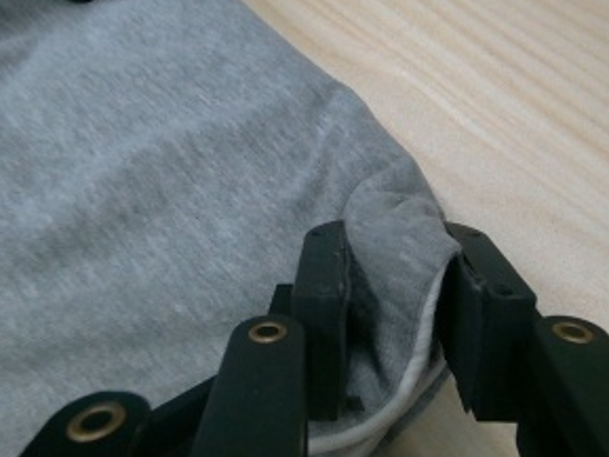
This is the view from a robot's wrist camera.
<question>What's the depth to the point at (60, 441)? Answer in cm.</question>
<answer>5.6 cm</answer>
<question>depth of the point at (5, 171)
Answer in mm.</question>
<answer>123 mm</answer>
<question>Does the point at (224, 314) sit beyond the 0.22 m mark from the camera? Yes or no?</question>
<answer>no</answer>
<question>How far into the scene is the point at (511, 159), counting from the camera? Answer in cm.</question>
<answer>13.2 cm</answer>
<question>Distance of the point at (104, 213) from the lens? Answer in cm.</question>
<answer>10.7 cm</answer>
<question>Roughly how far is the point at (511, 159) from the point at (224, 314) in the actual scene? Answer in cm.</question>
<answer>9.5 cm</answer>
